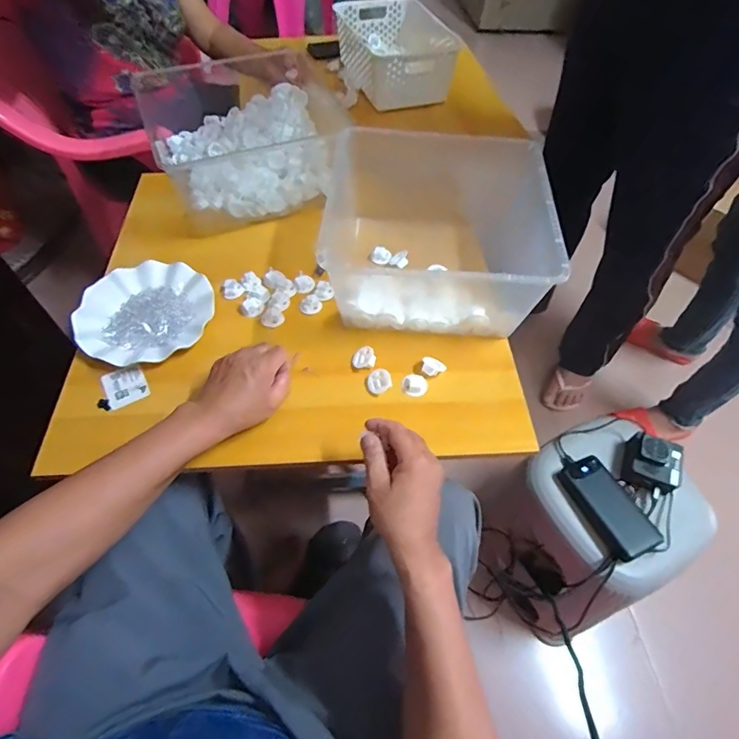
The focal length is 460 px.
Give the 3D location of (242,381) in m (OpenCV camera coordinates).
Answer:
(-0.143, 0.013, 0.518)

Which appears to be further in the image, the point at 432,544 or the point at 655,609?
the point at 655,609

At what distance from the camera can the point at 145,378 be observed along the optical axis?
0.60 meters

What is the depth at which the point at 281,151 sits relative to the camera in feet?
2.65

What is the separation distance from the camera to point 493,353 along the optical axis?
635 mm

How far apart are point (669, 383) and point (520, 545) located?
2.206ft

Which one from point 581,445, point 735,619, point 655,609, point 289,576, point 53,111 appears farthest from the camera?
point 655,609

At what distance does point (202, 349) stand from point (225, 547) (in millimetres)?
281

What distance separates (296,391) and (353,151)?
389mm

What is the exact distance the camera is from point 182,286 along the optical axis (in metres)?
0.68

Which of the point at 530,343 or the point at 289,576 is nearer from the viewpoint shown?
the point at 289,576

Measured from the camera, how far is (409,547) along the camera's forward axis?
0.41 m

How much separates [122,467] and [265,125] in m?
0.66

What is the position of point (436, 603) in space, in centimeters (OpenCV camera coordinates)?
(5.7, 20.0, 39.1)

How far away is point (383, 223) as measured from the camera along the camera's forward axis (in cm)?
81.7

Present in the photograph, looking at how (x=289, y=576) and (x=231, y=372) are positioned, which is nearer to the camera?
(x=231, y=372)

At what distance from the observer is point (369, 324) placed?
0.64 metres

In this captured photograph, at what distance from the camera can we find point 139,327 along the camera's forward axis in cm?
62.1

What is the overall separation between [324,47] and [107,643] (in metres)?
1.28

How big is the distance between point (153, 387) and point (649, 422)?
3.628 ft

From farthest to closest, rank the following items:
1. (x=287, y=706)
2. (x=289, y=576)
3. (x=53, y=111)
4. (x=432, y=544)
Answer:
(x=53, y=111), (x=289, y=576), (x=287, y=706), (x=432, y=544)

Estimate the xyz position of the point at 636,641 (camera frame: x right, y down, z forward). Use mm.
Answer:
(545, 556, 935)

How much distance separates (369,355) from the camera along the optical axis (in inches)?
24.22
